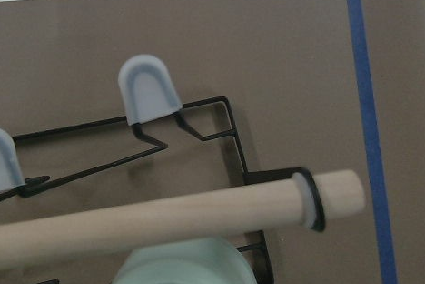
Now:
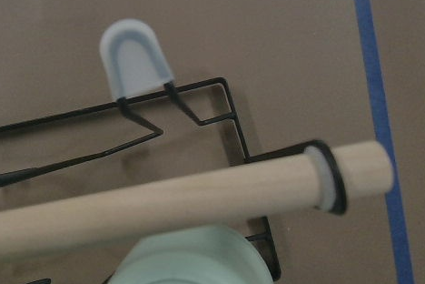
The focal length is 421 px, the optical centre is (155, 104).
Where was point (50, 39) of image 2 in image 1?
[64, 55]
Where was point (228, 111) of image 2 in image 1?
[229, 128]
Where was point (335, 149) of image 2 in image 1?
[317, 176]
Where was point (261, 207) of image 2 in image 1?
[253, 223]
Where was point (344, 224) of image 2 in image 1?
[334, 237]
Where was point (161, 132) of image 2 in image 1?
[166, 146]
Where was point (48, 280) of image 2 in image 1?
[57, 281]
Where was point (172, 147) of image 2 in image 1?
[176, 160]
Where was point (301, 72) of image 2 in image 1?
[299, 93]
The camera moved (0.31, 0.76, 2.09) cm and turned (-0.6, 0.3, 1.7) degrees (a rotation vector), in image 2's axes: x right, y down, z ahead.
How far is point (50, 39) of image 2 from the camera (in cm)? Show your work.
Same point in image 1: (64, 55)
Lens distortion: small
Corrected for the turn = (64, 55) rotated by (0.6, -0.3, -1.7) degrees = (60, 53)
Parallax in y = 53 − 39 = 14 px
Pixels from centre = 53 − 104 = -51 px
Depth = (focal length × move down − pixels from centre × move ahead) / parallax = (421 × 0.76 − (-51) × 2.09) / 14 = (319.96 − (-106.59)) / 14 = 426.55 / 14 = 30.5 cm
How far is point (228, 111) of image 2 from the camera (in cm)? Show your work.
Same point in image 1: (229, 128)
Lens distortion: small
Corrected for the turn = (229, 128) rotated by (0.6, -0.3, -1.7) degrees = (227, 121)
Parallax in y = 121 − 111 = 10 px
Pixels from centre = 121 − 104 = 17 px
Depth = (focal length × move down − pixels from centre × move ahead) / parallax = (421 × 0.76 − 17 × 2.09) / 10 = (319.96 − 35.53) / 10 = 284.43 / 10 = 28.4 cm
